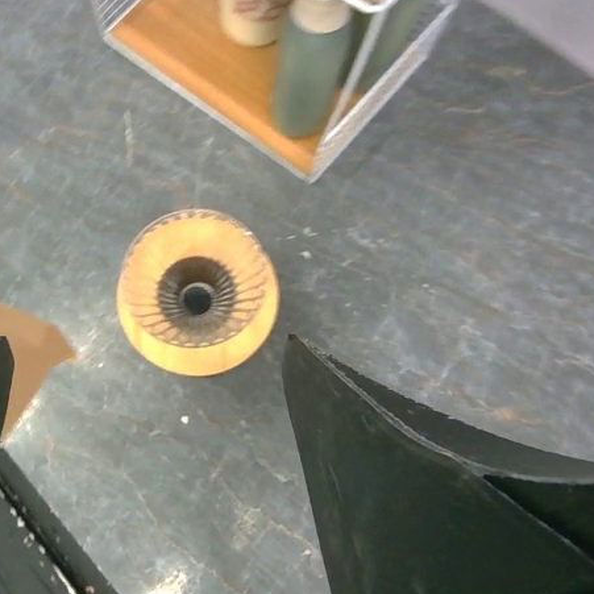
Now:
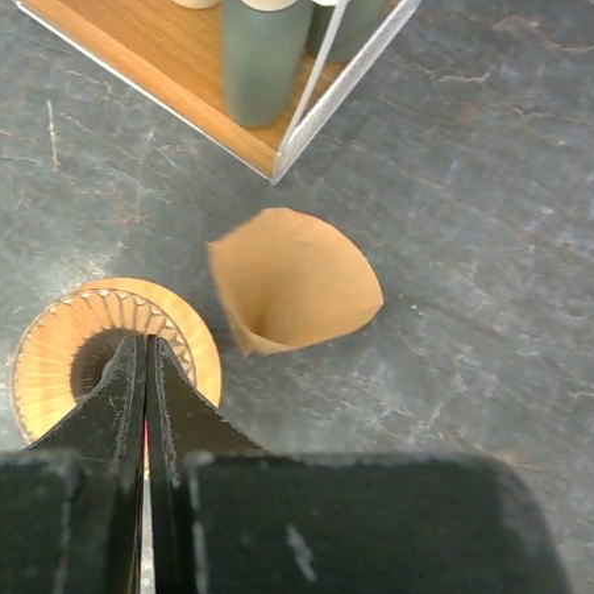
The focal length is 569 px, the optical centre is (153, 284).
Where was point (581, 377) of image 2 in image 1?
[566, 347]
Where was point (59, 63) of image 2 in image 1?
[137, 84]
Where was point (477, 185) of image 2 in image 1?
[476, 191]
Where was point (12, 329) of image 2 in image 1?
[85, 291]
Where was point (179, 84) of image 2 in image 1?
[235, 103]
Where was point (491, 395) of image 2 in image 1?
[491, 360]
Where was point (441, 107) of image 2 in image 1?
[447, 130]
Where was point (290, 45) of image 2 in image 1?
[332, 62]
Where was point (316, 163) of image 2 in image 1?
[345, 169]
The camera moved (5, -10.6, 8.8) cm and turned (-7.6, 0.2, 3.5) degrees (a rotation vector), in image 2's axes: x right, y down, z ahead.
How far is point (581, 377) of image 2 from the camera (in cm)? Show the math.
Match in image 1: (566, 347)
Lens distortion: too large to triangulate
Estimated depth ≈ 43.7 cm
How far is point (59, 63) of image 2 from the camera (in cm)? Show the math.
Match in image 1: (137, 84)
Lens distortion: small
With the camera's turn undone = (137, 84) rotated by (7.6, -0.2, -3.5) degrees = (119, -4)
Disparity in y = -4 − 63 = -67 px
Pixels from centre = -4 − 284 = -288 px
Depth = (focal length × move down − pixels from centre × move ahead) ÷ disparity = (569 × (-10.6) − (-288) × 8.8) ÷ (-67) = (-6031.4 − (-2534.4)) ÷ (-67) = -3497 ÷ (-67) = 52.2 cm
